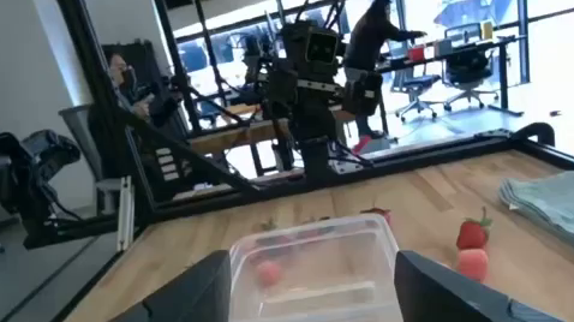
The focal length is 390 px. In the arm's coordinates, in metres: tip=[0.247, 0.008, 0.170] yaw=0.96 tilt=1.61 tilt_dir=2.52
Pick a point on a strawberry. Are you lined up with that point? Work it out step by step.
Strawberry: pixel (476, 227)
Going straight down, the gripper lands: below the picture
Offset right in the picture ~ 0.172 m
Offset up in the picture ~ 0.309 m
Picture right, in the arm's axes = (cos(yaw), sin(yaw)) = (cos(0.96), sin(0.96)) = (0.574, 0.819)
Picture up, in the arm's axes = (-sin(yaw), cos(yaw)) = (-0.819, 0.574)
Move = offset right * picture right + offset up * picture up = 0.172 * (0.574, 0.819) + 0.309 * (-0.819, 0.574) = (-0.154, 0.318) m
Target = tip + move = (0.247, 0.008) + (-0.154, 0.318) = (0.093, 0.326) m
Distance to move = sqrt((-0.154)**2 + 0.318**2) = 0.353 m
Lined up (within 0.02 m)? 0.353 >= 0.02, so no
